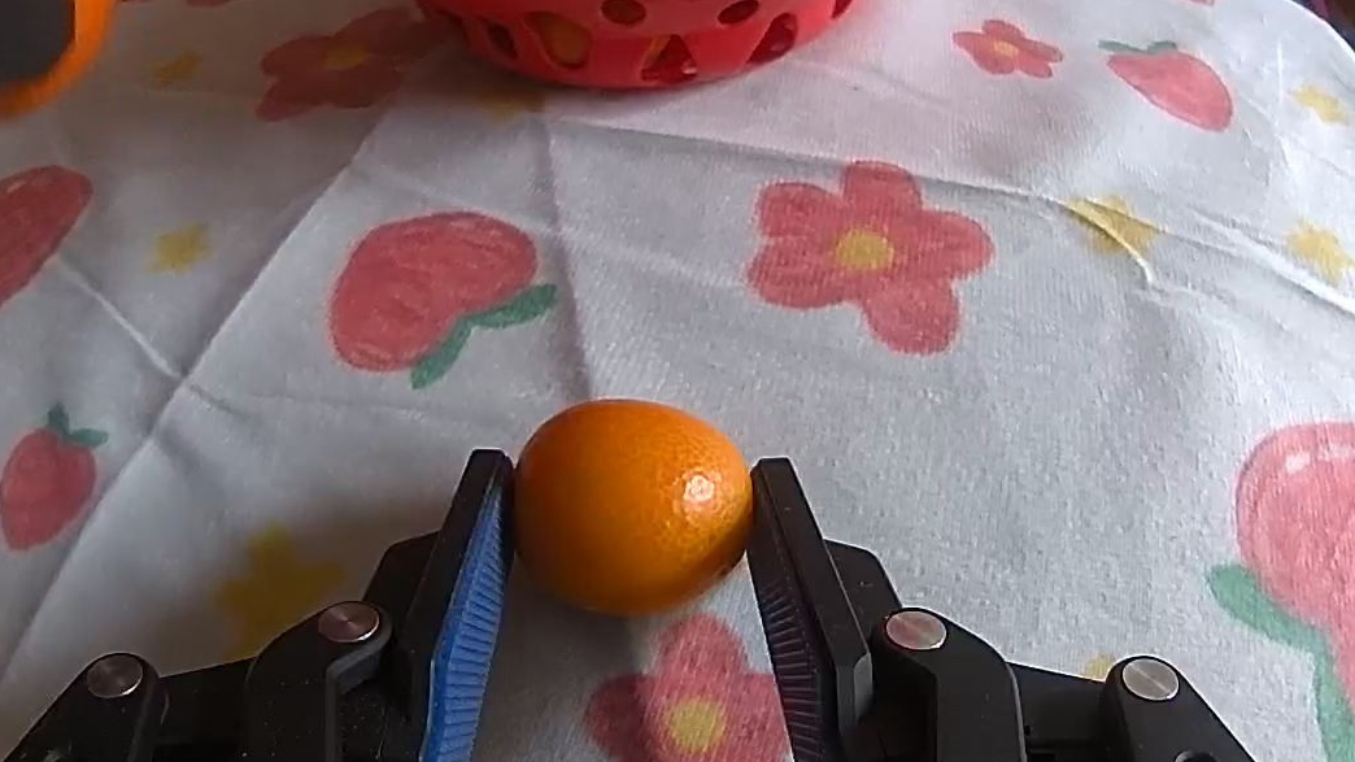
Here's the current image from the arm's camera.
Give the pixel coordinates of the smaller mandarin. Not visible? Then just say absent. (635, 505)
What depth does the camera see the table at (239, 197) at? Report lengths in inches. Use a full sentence. Not visible? Then just say absent. From the viewpoint of this photo, the table at (239, 197) is 8.0 inches away.
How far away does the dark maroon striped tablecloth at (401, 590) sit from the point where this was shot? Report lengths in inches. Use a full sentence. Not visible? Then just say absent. absent
